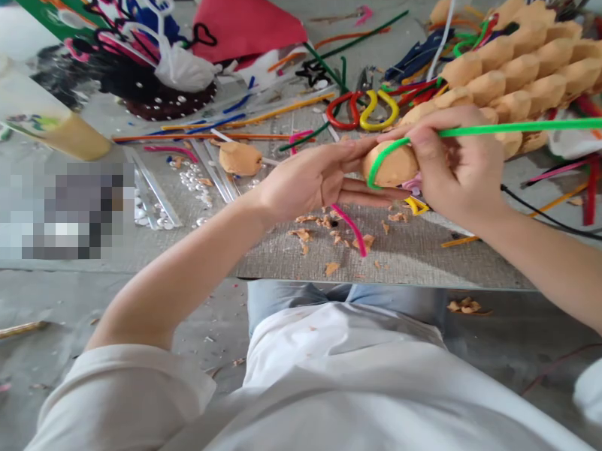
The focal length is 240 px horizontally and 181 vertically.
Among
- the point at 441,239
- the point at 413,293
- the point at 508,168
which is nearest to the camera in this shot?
the point at 441,239

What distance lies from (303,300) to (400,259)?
13.69 inches

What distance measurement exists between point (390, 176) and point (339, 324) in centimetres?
32.8

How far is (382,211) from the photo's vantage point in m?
0.294

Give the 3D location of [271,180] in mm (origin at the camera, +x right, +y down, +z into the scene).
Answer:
(-23, -51, 210)

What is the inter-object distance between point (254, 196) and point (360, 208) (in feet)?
0.475

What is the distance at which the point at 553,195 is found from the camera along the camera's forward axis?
27.4 centimetres

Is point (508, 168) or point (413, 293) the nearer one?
point (508, 168)

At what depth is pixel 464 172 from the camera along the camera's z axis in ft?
0.559

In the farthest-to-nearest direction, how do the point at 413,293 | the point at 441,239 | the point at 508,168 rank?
the point at 413,293
the point at 508,168
the point at 441,239

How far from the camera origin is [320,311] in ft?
1.446

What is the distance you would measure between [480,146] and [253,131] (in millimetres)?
337

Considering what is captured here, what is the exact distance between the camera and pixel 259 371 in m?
0.405

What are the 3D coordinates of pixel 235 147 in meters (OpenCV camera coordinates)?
(-0.074, -0.120, 0.298)

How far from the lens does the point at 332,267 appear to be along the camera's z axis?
26.6 centimetres

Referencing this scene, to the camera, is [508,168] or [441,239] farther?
[508,168]

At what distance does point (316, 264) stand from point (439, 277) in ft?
0.460

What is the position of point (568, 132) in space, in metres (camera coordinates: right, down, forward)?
(0.370, -0.170, 0.299)

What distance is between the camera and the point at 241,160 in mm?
305

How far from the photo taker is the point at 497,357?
2.932 feet

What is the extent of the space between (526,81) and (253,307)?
728 millimetres

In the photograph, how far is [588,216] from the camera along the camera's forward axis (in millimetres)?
252
